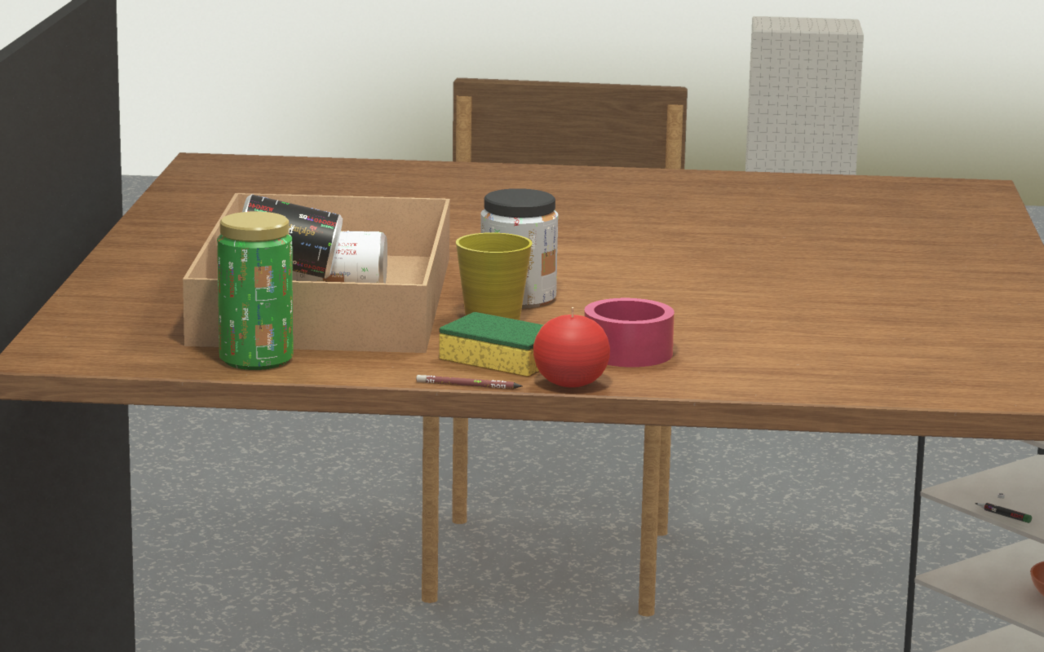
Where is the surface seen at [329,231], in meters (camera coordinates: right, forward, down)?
(-0.215, 2.827, -0.106)

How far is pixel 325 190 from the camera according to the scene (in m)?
3.394

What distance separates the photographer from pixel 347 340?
8.898 feet

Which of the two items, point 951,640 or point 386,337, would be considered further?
point 951,640

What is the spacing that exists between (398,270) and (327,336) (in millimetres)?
316

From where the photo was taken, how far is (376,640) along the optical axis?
4.267 m

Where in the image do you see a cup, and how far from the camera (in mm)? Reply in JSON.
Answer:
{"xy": [493, 272], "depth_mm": 2766}

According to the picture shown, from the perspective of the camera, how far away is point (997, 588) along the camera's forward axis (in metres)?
3.794

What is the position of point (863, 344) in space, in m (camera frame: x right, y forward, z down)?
(0.373, 2.771, 0.020)

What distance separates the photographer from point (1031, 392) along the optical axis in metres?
2.621

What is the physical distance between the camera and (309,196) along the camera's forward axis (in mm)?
3056

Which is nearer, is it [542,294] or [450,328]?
[450,328]

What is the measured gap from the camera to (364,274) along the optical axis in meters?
2.900

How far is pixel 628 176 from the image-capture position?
3.500m

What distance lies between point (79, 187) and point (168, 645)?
112.4 centimetres

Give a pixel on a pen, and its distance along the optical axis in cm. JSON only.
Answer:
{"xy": [467, 381], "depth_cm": 260.4}

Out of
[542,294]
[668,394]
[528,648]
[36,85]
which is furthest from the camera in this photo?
[528,648]

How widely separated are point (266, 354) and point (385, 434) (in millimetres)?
2631

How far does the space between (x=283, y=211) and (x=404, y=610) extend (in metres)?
1.680
